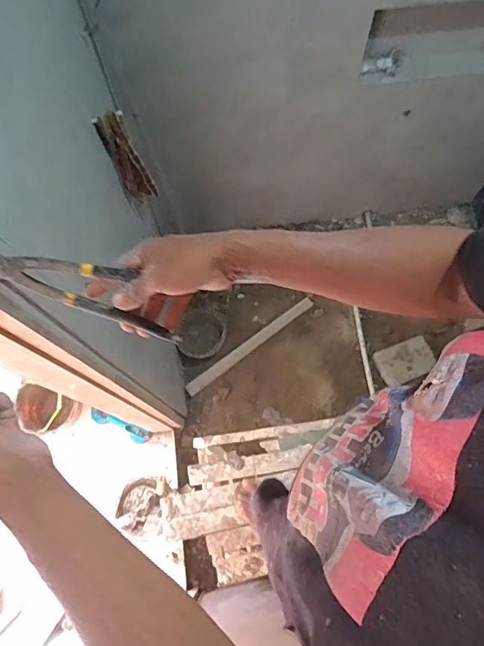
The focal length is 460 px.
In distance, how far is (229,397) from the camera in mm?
2431

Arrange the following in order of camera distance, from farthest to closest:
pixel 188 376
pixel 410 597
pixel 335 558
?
1. pixel 188 376
2. pixel 335 558
3. pixel 410 597

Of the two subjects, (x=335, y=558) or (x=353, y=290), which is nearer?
(x=335, y=558)

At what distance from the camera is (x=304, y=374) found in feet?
8.277

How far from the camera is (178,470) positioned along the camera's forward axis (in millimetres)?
2183

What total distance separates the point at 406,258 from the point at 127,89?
2.027 m

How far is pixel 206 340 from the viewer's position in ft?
7.736

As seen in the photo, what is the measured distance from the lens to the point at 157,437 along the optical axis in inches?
90.49

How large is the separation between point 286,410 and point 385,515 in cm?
226.9

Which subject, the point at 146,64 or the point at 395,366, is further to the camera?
the point at 395,366

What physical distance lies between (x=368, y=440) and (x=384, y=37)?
1.866m

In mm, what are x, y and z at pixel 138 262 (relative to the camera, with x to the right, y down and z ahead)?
(-101, -60, 463)

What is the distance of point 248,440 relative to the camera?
1.909 meters

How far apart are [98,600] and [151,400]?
1.306m

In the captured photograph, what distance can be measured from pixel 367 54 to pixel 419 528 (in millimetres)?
2035

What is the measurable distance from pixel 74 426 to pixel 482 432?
7.475 feet

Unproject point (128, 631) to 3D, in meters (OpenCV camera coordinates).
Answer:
(-0.080, 0.220, 0.339)

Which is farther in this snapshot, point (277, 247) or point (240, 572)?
point (240, 572)

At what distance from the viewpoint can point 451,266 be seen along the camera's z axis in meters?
0.402

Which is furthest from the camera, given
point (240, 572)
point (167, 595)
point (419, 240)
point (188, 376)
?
point (188, 376)

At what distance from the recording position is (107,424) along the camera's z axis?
2.293 m

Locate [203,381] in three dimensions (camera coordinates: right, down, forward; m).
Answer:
(-0.194, 0.298, 2.391)

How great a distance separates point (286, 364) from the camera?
8.222ft
